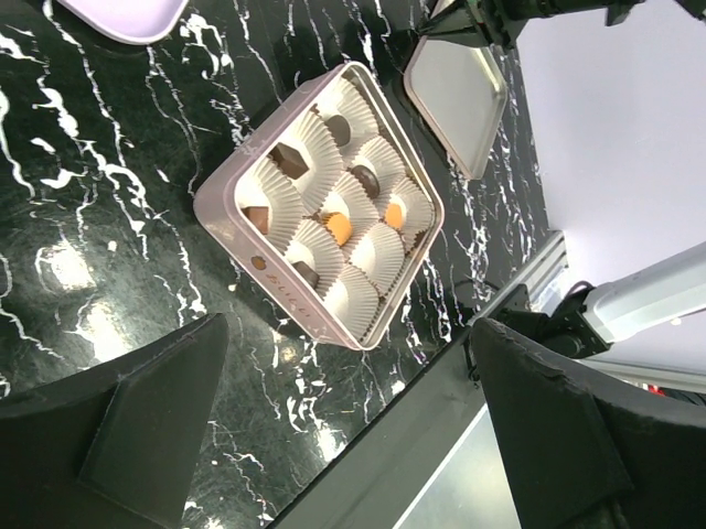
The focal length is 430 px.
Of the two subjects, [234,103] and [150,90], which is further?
[234,103]

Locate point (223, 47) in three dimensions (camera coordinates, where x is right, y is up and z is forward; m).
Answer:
(-0.101, 0.170, 0.329)

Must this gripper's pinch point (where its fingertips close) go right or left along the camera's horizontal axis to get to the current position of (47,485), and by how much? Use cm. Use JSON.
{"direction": "left", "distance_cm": 4.4}

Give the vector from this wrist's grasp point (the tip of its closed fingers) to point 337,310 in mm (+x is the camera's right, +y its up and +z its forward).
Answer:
(-14, -18, 235)

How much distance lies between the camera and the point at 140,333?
0.937ft

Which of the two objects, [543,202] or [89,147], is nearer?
[89,147]

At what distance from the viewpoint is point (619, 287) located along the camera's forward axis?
491 mm

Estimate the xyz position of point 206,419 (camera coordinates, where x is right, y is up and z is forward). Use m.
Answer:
(-0.045, -0.046, 0.130)

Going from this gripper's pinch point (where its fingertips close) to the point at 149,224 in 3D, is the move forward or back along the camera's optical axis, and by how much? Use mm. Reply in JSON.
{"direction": "forward", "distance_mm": 141}

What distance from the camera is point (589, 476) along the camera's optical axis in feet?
0.251

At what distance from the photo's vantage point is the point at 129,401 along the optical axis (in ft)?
0.279

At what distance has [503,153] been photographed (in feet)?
2.172

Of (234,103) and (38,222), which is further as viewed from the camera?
(234,103)

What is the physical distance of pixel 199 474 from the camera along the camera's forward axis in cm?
31.4

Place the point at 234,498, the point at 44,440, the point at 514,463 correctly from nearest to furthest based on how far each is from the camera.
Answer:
1. the point at 44,440
2. the point at 514,463
3. the point at 234,498

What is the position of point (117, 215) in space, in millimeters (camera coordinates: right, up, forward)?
(-153, 34, 276)

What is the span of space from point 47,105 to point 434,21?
40.4 cm

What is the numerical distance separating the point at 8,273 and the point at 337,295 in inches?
9.08

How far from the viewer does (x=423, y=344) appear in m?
0.513

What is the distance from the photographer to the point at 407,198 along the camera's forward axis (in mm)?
442

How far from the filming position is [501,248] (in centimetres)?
65.6

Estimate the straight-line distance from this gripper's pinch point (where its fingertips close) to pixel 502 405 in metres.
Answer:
0.056

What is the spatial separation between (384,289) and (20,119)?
29.5cm

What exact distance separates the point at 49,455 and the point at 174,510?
0.056 m

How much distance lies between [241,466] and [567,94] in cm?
75.2

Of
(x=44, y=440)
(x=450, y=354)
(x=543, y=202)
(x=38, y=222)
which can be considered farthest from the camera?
(x=543, y=202)

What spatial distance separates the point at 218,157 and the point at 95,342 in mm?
156
